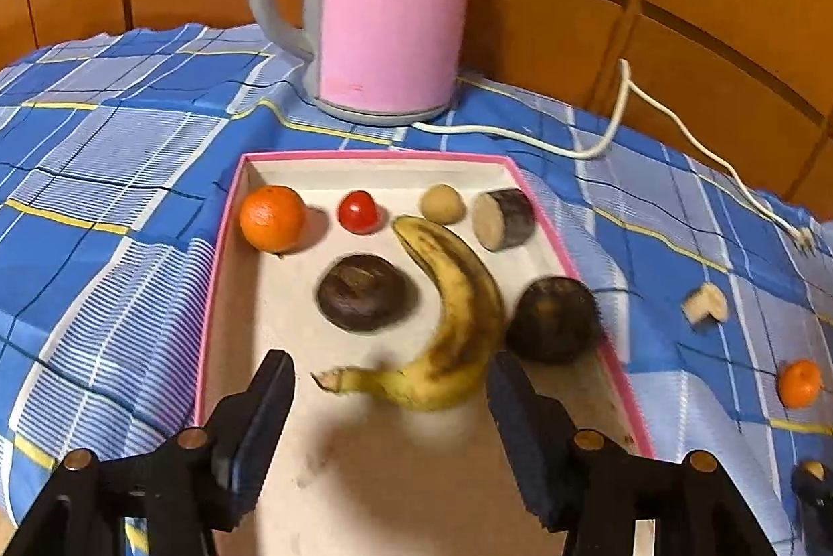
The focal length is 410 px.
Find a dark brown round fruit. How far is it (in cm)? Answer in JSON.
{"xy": [360, 295], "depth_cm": 19.5}
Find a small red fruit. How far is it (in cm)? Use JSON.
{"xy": [356, 213], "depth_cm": 24.1}
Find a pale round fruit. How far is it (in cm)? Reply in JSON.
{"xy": [442, 203], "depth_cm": 25.7}
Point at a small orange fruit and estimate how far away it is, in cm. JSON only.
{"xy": [271, 213], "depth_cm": 21.5}
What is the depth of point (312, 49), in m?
0.313
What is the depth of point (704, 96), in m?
0.394
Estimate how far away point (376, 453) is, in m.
0.163
